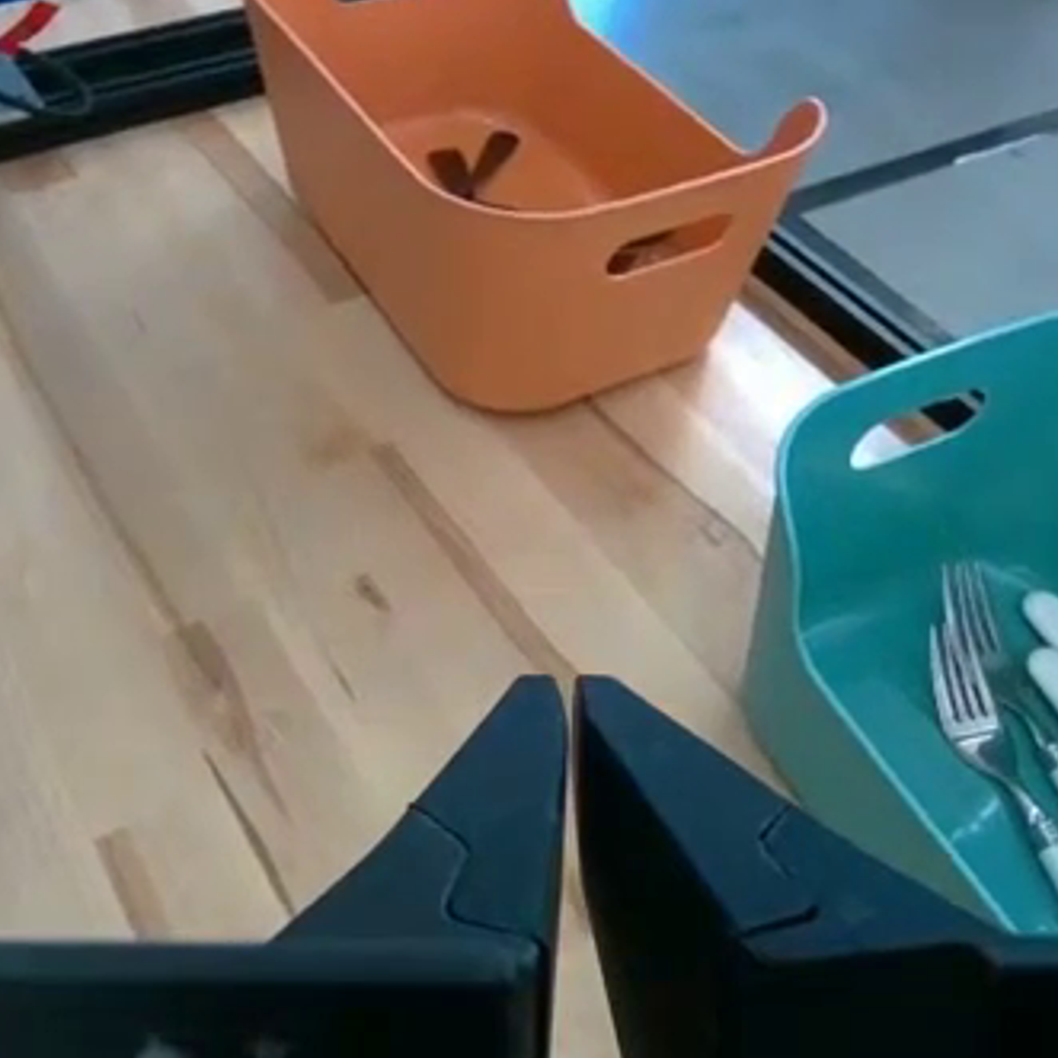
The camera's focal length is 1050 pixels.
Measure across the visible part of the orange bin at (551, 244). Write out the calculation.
Real span ≈ 24.1 cm
Edge pixels: (267, 81), (732, 293)
Span in pixels = √((732 - 267)² + (293 - 81)²) = 511 px
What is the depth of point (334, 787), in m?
0.36
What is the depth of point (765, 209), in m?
0.43
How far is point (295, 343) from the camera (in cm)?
50.1
